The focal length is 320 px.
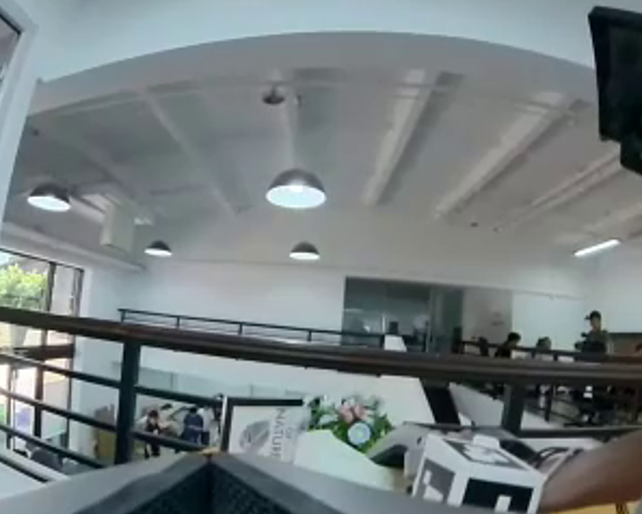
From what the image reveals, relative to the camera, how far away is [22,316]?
36.85 inches

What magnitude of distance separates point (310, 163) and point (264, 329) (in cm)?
311.6

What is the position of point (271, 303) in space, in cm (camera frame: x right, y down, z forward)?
(-92.0, 88.2, 620.2)

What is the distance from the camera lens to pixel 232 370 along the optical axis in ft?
19.204

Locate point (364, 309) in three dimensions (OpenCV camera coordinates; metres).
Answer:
(0.825, 0.975, 6.308)

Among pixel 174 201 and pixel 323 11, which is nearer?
pixel 323 11

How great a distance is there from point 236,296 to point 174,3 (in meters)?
5.452

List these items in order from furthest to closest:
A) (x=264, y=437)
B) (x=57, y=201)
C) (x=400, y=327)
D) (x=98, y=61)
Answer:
1. (x=400, y=327)
2. (x=57, y=201)
3. (x=98, y=61)
4. (x=264, y=437)

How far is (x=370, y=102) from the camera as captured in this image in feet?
12.027

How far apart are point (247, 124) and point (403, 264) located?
3.833 m

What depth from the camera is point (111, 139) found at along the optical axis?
11.595 ft

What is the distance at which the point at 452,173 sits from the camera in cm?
513.7

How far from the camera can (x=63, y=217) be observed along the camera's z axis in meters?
3.894

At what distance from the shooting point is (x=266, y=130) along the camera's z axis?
12.959 feet

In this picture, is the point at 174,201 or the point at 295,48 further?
the point at 174,201

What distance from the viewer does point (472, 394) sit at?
203.91 inches

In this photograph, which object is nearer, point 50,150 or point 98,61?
point 98,61

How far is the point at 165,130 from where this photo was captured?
3.594 m

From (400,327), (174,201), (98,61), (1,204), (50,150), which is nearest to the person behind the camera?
(1,204)

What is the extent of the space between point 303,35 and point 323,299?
5432mm

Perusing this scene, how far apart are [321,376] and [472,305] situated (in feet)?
10.373

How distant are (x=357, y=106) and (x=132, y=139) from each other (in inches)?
108.69

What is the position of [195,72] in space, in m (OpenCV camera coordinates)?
(-0.464, -0.784, 1.213)
